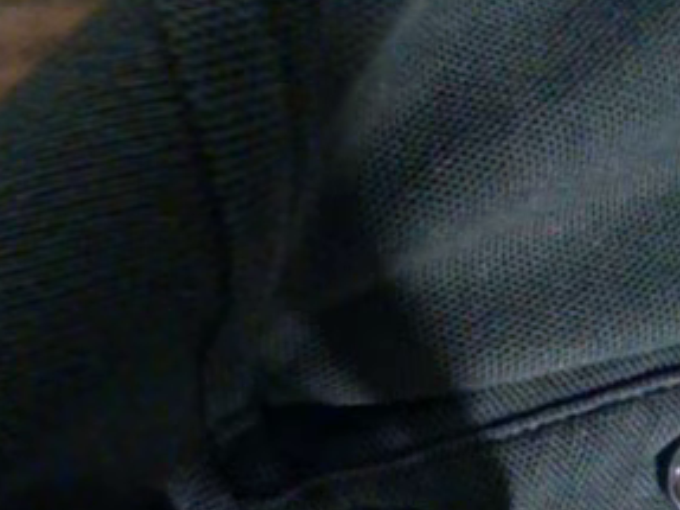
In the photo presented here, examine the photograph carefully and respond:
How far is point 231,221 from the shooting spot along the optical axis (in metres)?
0.081

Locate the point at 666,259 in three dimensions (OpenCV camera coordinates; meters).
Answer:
(0.044, 0.001, 0.104)

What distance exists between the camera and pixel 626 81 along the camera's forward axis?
95mm

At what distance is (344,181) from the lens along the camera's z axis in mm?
89

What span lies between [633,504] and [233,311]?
66 mm

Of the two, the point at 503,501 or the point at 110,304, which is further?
the point at 503,501

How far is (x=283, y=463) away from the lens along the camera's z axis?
0.091 m

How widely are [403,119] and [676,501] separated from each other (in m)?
0.070

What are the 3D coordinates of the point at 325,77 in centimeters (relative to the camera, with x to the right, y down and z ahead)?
(-0.2, -1.9, 8.5)

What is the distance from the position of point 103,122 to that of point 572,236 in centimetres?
5.8

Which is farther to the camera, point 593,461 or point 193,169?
point 593,461

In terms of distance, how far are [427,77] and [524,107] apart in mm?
12

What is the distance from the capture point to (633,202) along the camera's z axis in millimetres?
101

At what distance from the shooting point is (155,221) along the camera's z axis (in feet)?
0.256

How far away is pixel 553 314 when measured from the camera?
0.099 meters

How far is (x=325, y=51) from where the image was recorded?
8.4cm

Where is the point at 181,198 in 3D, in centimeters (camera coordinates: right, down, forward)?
(-1.6, -0.6, 7.9)

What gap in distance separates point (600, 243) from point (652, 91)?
2.0cm

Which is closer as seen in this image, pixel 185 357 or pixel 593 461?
pixel 185 357

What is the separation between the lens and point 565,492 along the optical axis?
0.105m
